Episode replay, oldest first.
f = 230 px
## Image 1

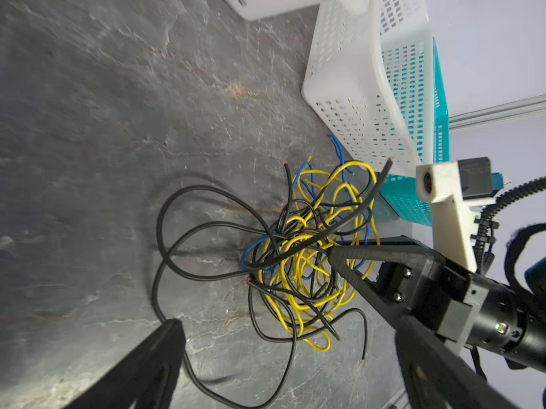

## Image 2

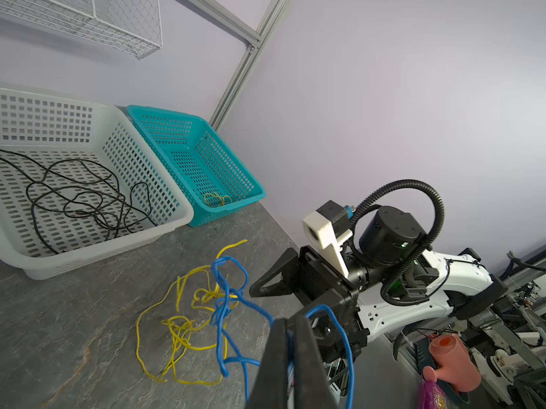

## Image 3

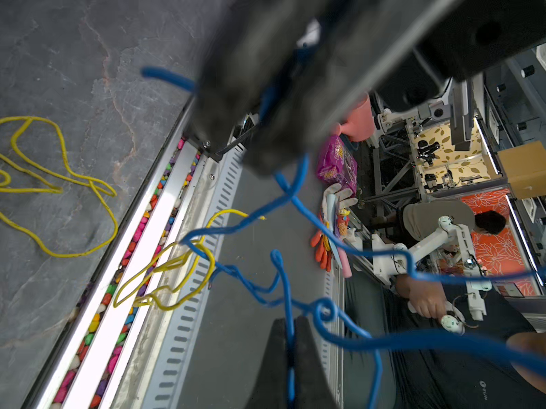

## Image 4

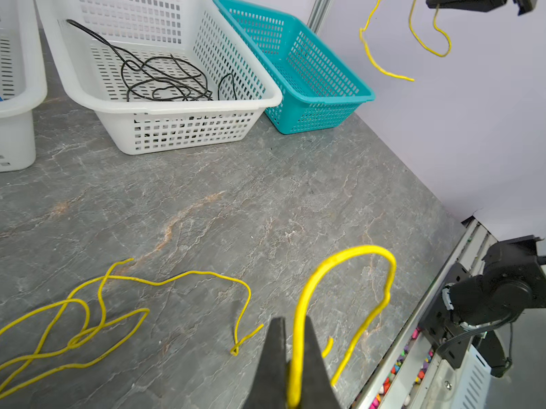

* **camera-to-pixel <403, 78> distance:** 23.2 inches
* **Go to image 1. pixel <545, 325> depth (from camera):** 6.7 inches
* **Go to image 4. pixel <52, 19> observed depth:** 10.9 inches
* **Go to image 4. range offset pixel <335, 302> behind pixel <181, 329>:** 2.8 inches
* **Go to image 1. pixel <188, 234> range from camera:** 6.7 inches
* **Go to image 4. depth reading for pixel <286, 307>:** 11.5 inches
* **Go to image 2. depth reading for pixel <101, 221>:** 18.2 inches
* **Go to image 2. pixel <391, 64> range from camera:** 25.6 inches
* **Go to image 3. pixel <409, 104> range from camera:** 3.5 inches
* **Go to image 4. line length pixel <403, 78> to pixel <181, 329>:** 27.8 inches
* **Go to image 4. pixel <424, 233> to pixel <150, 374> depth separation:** 9.9 inches
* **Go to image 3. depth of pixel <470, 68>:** 3.0 inches
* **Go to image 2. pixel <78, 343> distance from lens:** 13.6 inches
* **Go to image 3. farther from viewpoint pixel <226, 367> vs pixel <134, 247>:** pixel <226, 367>
